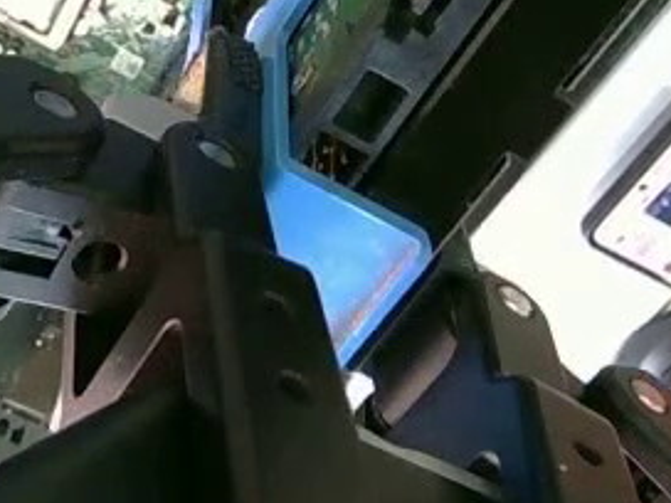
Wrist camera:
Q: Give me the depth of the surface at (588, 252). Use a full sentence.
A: From the viewpoint of this photo, the surface at (588, 252) is 519mm away.
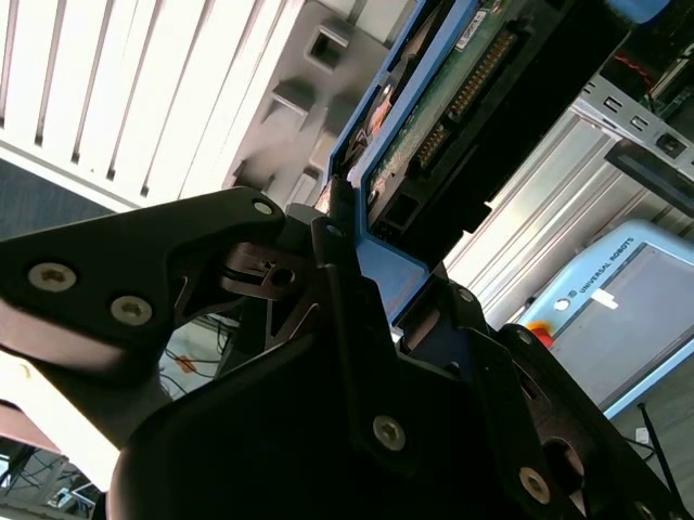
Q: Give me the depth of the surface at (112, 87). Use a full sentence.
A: From the viewpoint of this photo, the surface at (112, 87) is 428mm away.
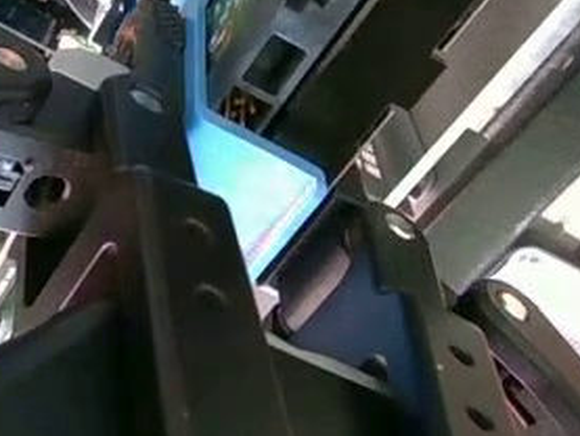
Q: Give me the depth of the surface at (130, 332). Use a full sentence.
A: From the viewpoint of this photo, the surface at (130, 332) is 77mm away.
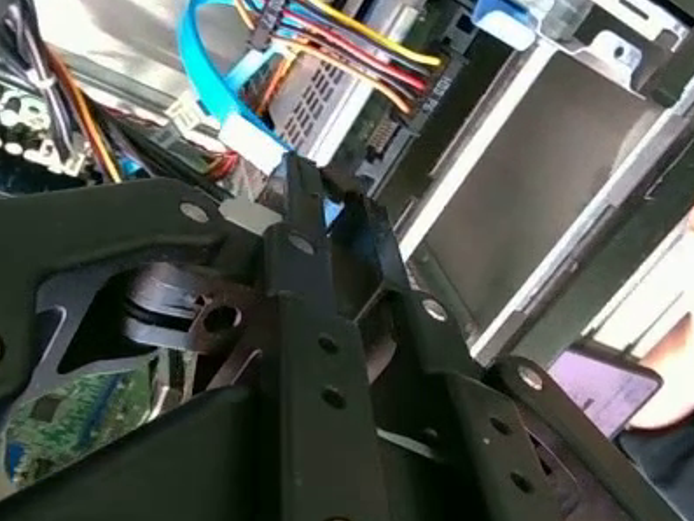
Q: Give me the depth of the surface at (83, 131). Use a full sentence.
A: From the viewpoint of this photo, the surface at (83, 131) is 264mm away.
